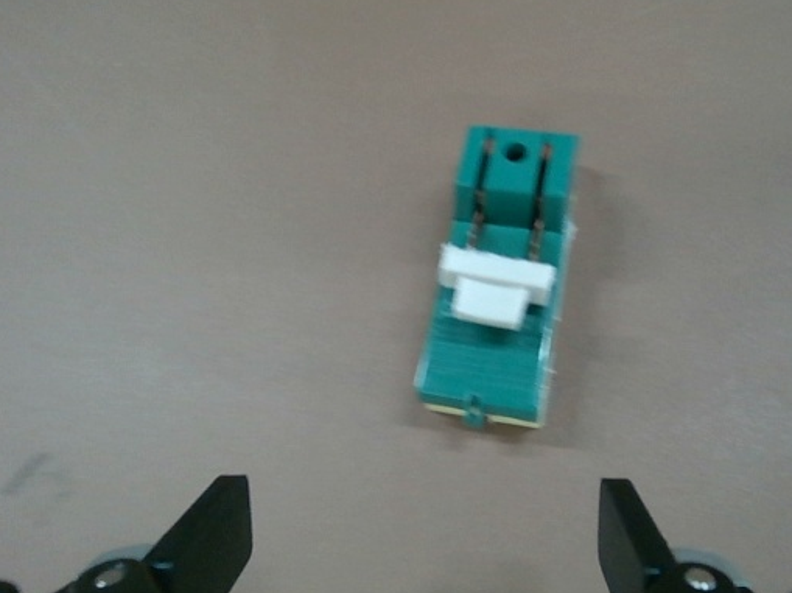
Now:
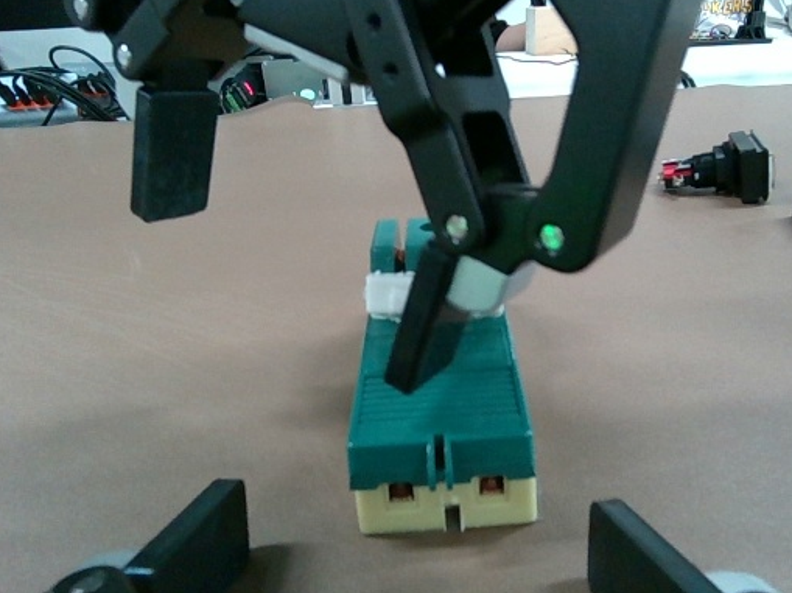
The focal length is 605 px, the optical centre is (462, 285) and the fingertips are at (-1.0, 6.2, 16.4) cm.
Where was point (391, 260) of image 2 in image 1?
[471, 206]
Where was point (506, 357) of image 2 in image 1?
[542, 324]
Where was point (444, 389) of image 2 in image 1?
[490, 345]
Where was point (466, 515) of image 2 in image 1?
[492, 420]
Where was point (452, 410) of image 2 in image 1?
[489, 371]
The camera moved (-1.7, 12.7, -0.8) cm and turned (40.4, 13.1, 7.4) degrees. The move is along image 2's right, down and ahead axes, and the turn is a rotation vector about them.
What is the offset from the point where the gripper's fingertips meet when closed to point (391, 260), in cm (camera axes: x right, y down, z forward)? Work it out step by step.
Same point in image 1: (471, 206)
Lens distortion: small
With the camera's turn undone = (471, 206) rotated by (-40.4, -13.1, -7.4) degrees = (333, 693)
Shift in y = 693 - 260 = 433 px
Pixels from centre = 693 - 285 = 408 px
Depth = (focal length * move down - pixels from centre * move ahead) / shift = (605 * 12.7 - 408 * (-0.8)) / 433 = (7683.5 - (-326.4)) / 433 = 8009.9 / 433 = 18.5 cm
Right of the camera = (x - centre x) * depth / focal length = (391 - 462) * 18.5 / 605 = -2.2 cm
Down from the camera = (y - centre y) * depth / focal length = (260 - 285) * 18.5 / 605 = -0.8 cm
From the fingertips = (right, down, depth) - fingertips = (-2.2, -0.8, 18.5) - (-1.0, 6.2, 16.4) = (-1.2, -7.0, 2.1) cm
Between the fingers? no
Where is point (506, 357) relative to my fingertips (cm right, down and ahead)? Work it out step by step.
Same point in image 1: (542, 324)
Lens distortion: small
With the camera's turn undone = (542, 324) rotated by (-40.4, -13.1, -7.4) degrees = (442, 863)
Shift in y = 863 - 357 = 506 px
Pixels from centre = 863 - 285 = 578 px
Depth = (focal length * move down - pixels from centre * move ahead) / shift = (605 * 12.7 - 578 * (-0.8)) / 506 = (7683.5 - (-462.4)) / 506 = 8145.9 / 506 = 16.1 cm
Right of the camera = (x - centre x) * depth / focal length = (506 - 462) * 16.1 / 605 = 1.2 cm
Down from the camera = (y - centre y) * depth / focal length = (357 - 285) * 16.1 / 605 = 1.9 cm
From the fingertips = (right, down, depth) - fingertips = (1.2, 1.9, 16.1) - (-1.0, 6.2, 16.4) = (2.2, -4.3, -0.3) cm
Between the fingers? no
